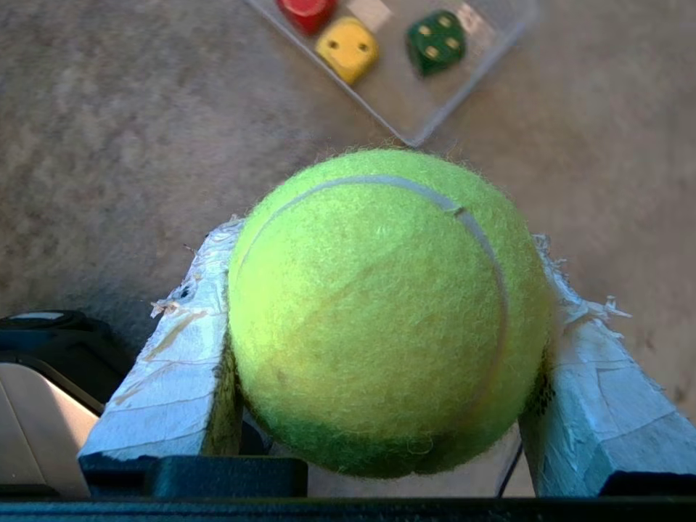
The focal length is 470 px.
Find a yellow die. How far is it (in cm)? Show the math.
Location: (348, 47)
Endpoints: (329, 27), (369, 69)
Apparent size = sqrt((369 - 329)^2 + (69 - 27)^2) = 58 px
Physical size: about 5.7 cm
Distance = focal length * physical size / apparent size = 470 * 5.7 / 58 = 46.2 cm
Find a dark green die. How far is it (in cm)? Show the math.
Location: (436, 41)
Endpoints: (409, 56), (463, 29)
Apparent size = sqrt((463 - 409)^2 + (56 - 29)^2) = 60 px
Physical size: about 5.9 cm
Distance = focal length * physical size / apparent size = 470 * 5.9 / 60 = 46.2 cm
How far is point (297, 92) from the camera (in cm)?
52.8
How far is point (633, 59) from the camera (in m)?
0.515
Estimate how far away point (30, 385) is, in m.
0.322
